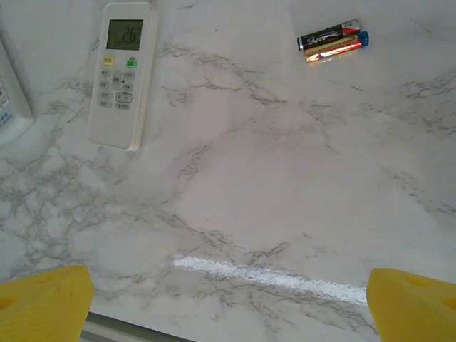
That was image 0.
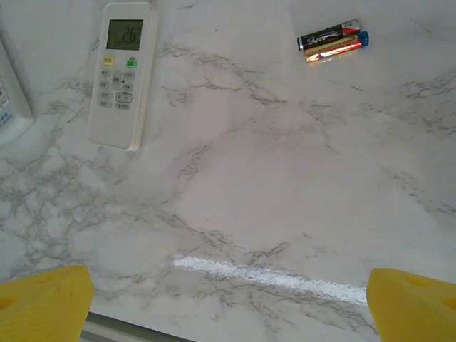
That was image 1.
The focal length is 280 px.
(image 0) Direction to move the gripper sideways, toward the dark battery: right.
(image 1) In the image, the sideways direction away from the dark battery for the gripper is left.
